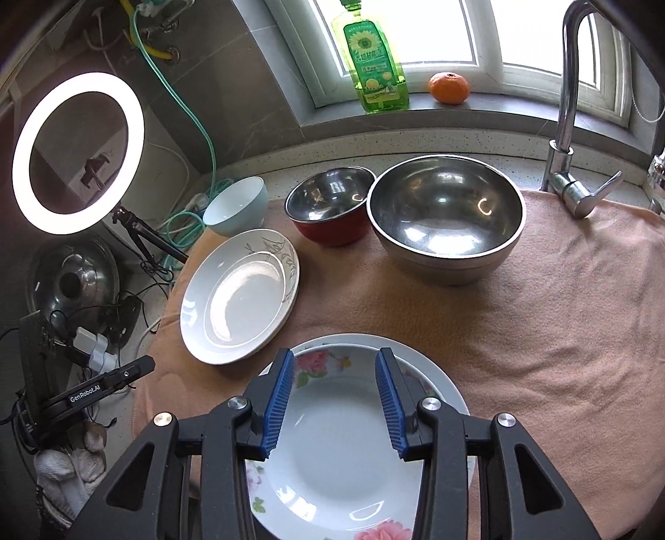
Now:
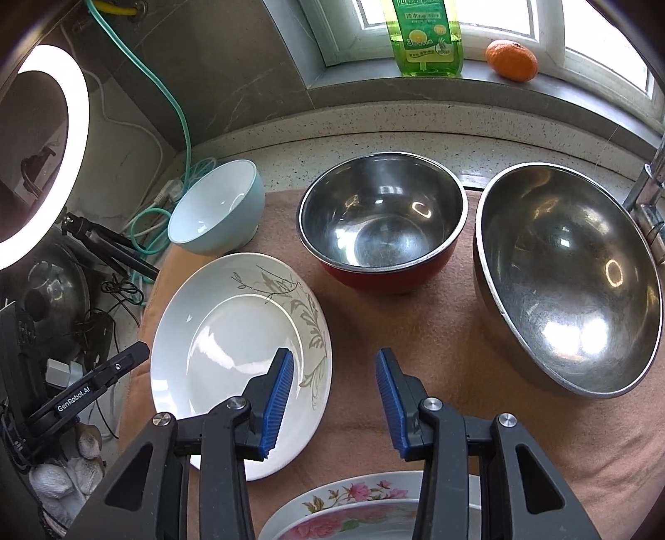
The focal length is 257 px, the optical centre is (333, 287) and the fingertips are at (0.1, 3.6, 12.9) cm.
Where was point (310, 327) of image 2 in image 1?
[291, 266]
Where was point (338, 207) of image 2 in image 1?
[311, 200]
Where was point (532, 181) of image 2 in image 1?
[421, 168]
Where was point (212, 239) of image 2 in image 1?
[232, 223]
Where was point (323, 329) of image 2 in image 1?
[297, 266]
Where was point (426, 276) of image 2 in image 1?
[356, 230]
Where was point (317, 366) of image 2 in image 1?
[292, 287]
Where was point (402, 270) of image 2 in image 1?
[334, 219]
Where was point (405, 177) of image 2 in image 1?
[348, 181]
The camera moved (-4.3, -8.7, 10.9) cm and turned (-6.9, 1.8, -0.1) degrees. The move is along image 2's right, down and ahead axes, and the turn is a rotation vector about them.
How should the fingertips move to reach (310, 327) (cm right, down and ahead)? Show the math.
Match in image 1: (291, 266)
Lens distortion: small
Without the rotation = (291, 266) rotated by (6.9, -1.8, 0.1) degrees = (282, 234)
Disparity in y = 234 - 327 = -93 px
Pixels from centre = 234 - 287 = -53 px
Depth = (focal length · move down - pixels from centre · move ahead) / disparity = (257 · (-8.7) - (-53) · 10.9) / (-93) = (-2235.9 - (-577.7)) / (-93) = -1658.2 / (-93) = 17.8 cm
Right of the camera = (x - centre x) · depth / focal length = (310 - 333) · 17.8 / 257 = -1.6 cm
Down from the camera = (y - centre y) · depth / focal length = (327 - 287) · 17.8 / 257 = 2.8 cm
Offset = (right, down, depth) - fingertips = (-1.6, 2.8, 17.8) - (0.1, 3.6, 12.9) = (-1.7, -0.8, 4.9) cm
Between the fingers? no
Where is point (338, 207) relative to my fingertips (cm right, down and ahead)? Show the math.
Match in image 1: (311, 200)
Lens distortion: too large to triangulate
Estimated depth ≈ 18.8 cm
Right of the camera ≈ 0.4 cm
Down from the camera ≈ -6.1 cm
Offset = (right, down, depth) - fingertips = (0.4, -6.1, 18.8) - (0.1, 3.6, 12.9) = (0.3, -9.7, 5.9) cm
Between the fingers? no
